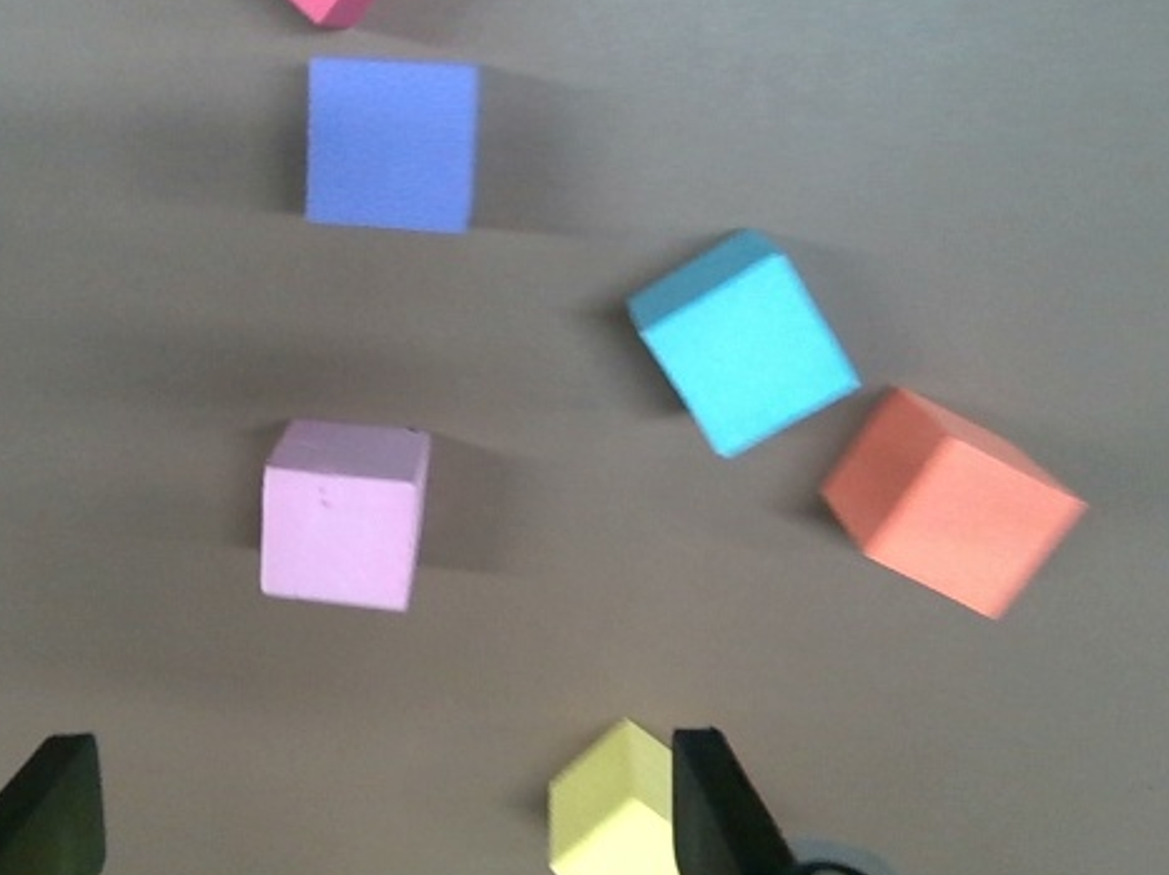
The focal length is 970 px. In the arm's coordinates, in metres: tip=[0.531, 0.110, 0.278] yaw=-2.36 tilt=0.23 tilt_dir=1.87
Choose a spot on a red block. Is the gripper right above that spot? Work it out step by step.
Red block: at (944, 502)
Going straight down, the gripper lands at: (488, 326)
Error right in the image ≈ 0.180 m
Error up in the image ≈ -0.053 m
Image right, in the arm's axes = (cos(yaw), sin(yaw)) = (cos(-2.36), sin(-2.36)) = (-0.710, -0.704)
Image up, in the arm's axes = (-sin(yaw), cos(yaw)) = (0.704, -0.710)
Move = error right * image right + error up * image up = 0.180 * (-0.710, -0.704) + (-0.053) * (0.704, -0.710) = (-0.165, -0.089) m
Target = tip + move = (0.531, 0.110) + (-0.165, -0.089) = (0.366, 0.021) m
Length of the move = sqrt((-0.165)^2 + (-0.089)^2) = 0.187 m
Lined up (within 0.02 m)? 0.187 >= 0.02, so no
